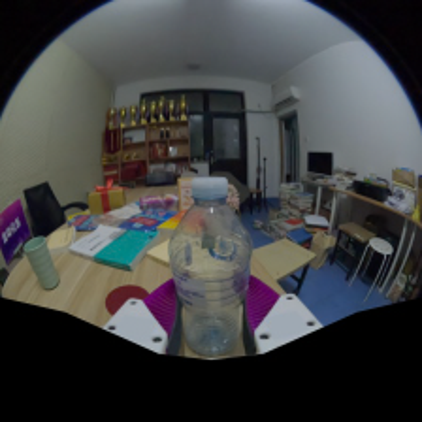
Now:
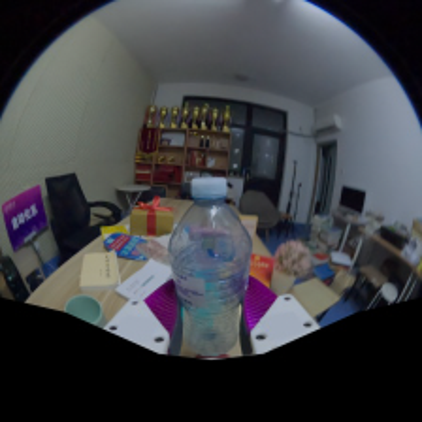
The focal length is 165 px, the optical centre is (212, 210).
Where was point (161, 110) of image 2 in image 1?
[120, 110]
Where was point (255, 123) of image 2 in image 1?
[212, 107]
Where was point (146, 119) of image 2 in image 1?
[107, 122]
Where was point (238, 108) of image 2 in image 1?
[194, 96]
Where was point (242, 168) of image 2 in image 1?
[204, 153]
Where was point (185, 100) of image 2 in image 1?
[142, 97]
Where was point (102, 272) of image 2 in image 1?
[62, 239]
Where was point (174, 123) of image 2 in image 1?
[134, 121]
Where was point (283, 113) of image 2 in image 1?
[240, 94]
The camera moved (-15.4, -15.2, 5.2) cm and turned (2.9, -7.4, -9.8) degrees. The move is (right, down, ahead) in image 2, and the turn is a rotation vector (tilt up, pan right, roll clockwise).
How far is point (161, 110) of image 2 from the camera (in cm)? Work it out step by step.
In image 1: (120, 110)
Lens distortion: too large to triangulate
Estimated depth: about 288.4 cm
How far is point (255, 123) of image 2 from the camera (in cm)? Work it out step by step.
In image 1: (212, 107)
Lens distortion: too large to triangulate
Estimated depth: about 320.8 cm
